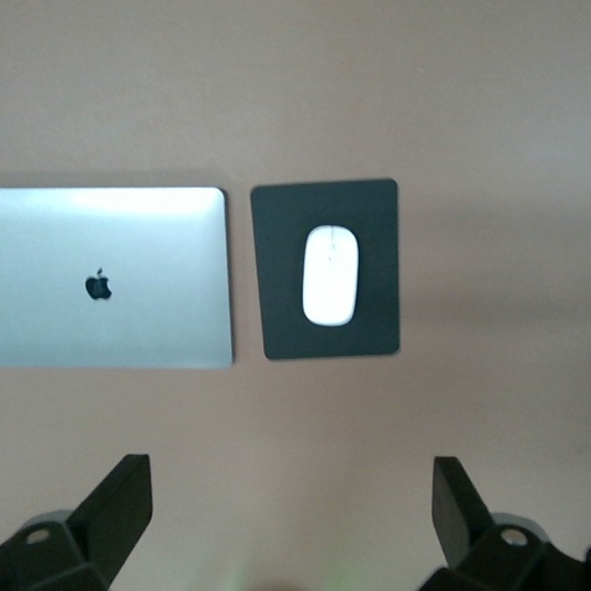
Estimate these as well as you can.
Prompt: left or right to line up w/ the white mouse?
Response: right

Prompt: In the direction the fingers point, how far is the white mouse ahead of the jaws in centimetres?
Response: approximately 37.0 cm

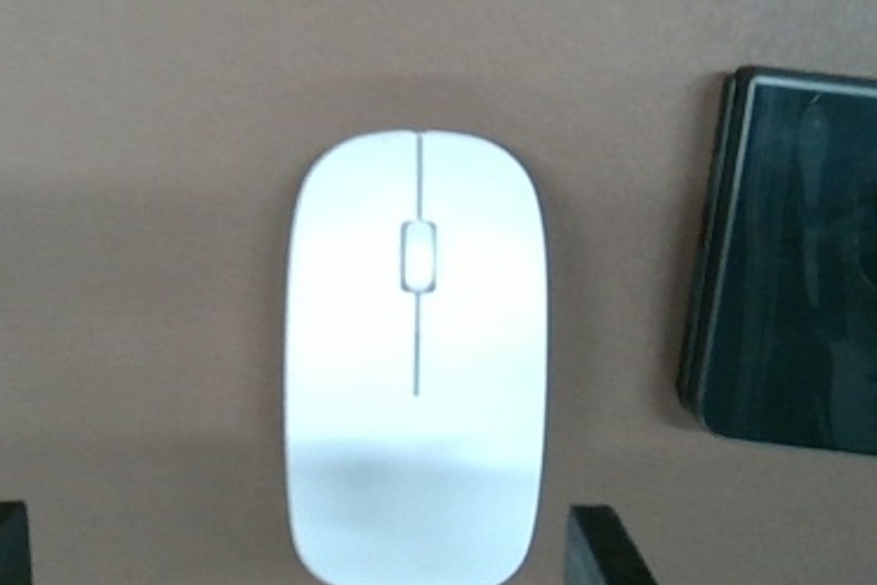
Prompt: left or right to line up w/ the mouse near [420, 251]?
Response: right

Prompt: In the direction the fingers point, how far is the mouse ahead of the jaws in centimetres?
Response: approximately 3.8 cm

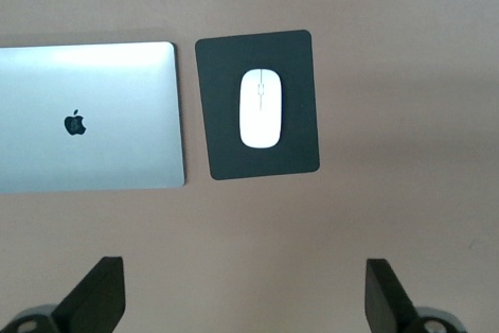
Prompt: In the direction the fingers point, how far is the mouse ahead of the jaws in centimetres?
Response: approximately 41.2 cm

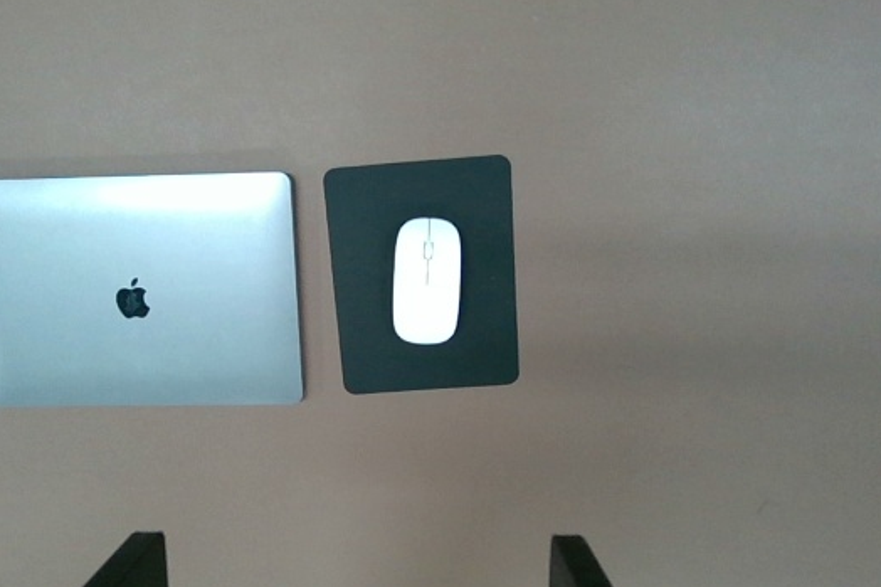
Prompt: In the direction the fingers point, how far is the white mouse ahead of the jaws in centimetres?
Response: approximately 40.7 cm

